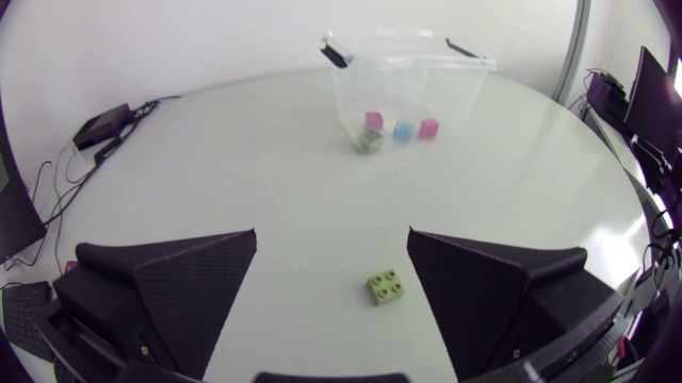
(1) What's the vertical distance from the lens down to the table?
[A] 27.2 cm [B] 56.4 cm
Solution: A
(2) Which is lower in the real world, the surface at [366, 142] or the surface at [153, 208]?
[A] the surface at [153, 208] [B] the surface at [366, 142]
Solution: A
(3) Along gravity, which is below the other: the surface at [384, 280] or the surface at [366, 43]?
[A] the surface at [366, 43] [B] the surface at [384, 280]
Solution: B
